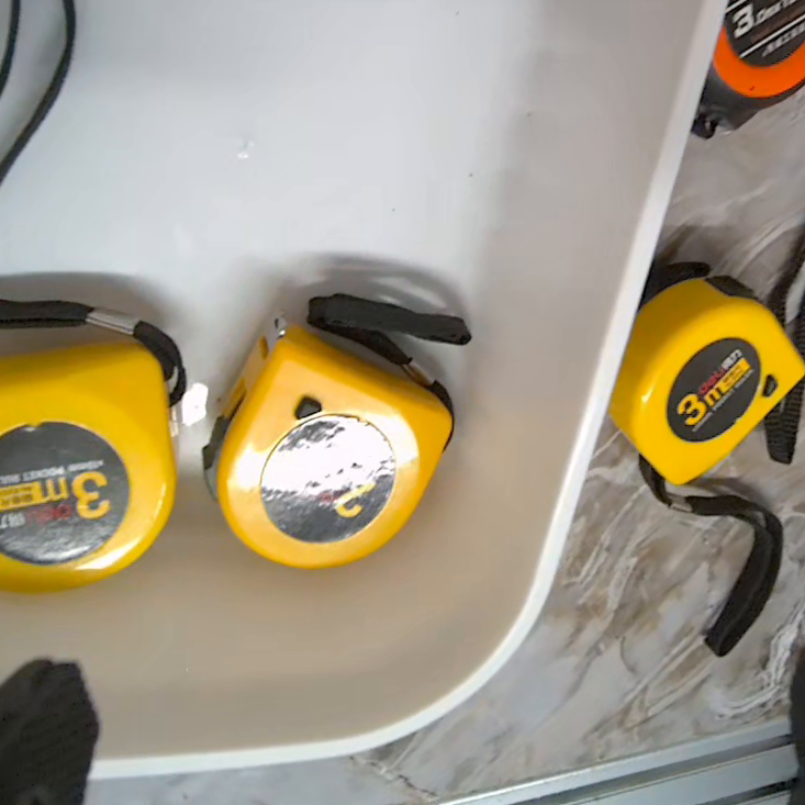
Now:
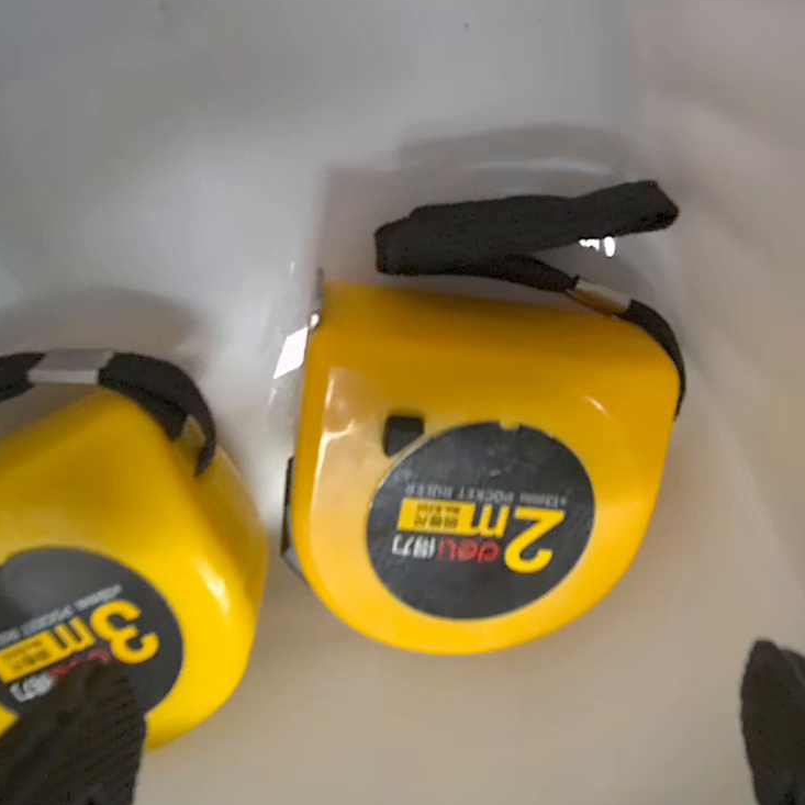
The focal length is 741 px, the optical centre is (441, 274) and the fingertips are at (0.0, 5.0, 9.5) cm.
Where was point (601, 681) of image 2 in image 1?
[367, 596]
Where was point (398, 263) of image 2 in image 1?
[319, 319]
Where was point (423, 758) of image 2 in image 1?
[245, 632]
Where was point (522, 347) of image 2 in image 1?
[378, 384]
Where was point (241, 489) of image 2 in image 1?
[174, 434]
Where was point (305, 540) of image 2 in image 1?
[228, 463]
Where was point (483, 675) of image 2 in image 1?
[298, 582]
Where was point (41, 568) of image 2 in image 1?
[56, 437]
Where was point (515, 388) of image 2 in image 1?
[370, 404]
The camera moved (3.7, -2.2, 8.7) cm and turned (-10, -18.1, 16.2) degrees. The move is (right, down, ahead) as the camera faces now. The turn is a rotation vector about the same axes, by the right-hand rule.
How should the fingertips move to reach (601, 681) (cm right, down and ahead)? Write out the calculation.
Same point in image 1: (367, 596)
Lens distortion: small
With the camera's turn undone = (367, 596) rotated by (10, 18.1, -16.2) degrees = (673, 436)
Shift in y = 436 - 681 = -245 px
Pixels from centre = 436 - 274 = 162 px
Depth = (focal length * move down - pixels from centre * move ahead) / shift = (741 * (-2.2) - 162 * 8.7) / (-245) = (-1630.2 - 1409.4) / (-245) = -3039.6 / (-245) = 12.4 cm
Right of the camera ~ 2.7 cm
Down from the camera ~ 6.4 cm
From the fingertips = (right, down, depth) - fingertips = (2.7, 6.4, 12.4) - (0.0, 5.0, 9.5) = (2.7, 1.4, 2.9) cm
Between the fingers? no
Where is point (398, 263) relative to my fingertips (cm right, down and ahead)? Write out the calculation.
Same point in image 1: (319, 319)
Lens distortion: small
With the camera's turn undone = (319, 319) rotated by (10, 18.1, -16.2) degrees = (552, 189)
Shift in x = 552 - 398 = 154 px
Pixels from centre = 552 - 441 = 111 px
Depth = (focal length * move right - pixels from centre * move ahead) / shift = (741 * 3.7 - 111 * 8.7) / 154 = (2741.7 - 965.7) / 154 = 1776 / 154 = 11.5 cm
Right of the camera = (x - centre x) * depth / focal length = (398 - 441) * 11.5 / 741 = -0.7 cm
Down from the camera = (y - centre y) * depth / focal length = (263 - 274) * 11.5 / 741 = -0.2 cm
From the fingertips = (right, down, depth) - fingertips = (-0.7, -0.2, 11.5) - (0.0, 5.0, 9.5) = (-0.7, -5.2, 2.0) cm
Between the fingers? no
